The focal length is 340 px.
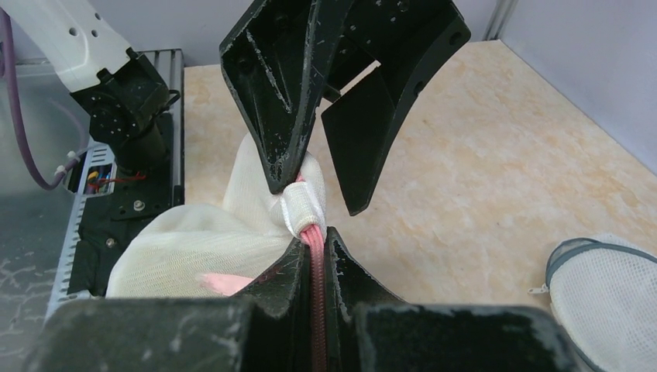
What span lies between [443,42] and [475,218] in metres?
0.33

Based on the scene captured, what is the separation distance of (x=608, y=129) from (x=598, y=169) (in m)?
0.14

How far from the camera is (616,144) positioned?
1.862ft

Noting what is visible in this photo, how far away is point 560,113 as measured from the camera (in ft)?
2.01

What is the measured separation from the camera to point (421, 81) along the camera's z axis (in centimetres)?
18.7

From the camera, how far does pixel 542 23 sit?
69.7 cm

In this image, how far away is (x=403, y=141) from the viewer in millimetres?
539

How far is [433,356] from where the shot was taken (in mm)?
30

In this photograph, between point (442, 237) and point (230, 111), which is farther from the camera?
point (230, 111)

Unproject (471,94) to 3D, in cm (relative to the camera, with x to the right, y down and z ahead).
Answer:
(27.1, -17.9, 63.5)

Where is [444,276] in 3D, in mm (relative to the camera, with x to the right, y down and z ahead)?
(136, 104, 394)

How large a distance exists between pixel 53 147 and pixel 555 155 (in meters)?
0.77

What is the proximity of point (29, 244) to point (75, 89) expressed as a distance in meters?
0.19

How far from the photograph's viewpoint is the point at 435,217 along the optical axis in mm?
447

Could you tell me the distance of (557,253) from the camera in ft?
1.27

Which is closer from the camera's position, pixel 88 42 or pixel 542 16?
pixel 88 42

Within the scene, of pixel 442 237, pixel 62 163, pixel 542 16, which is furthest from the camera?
pixel 542 16
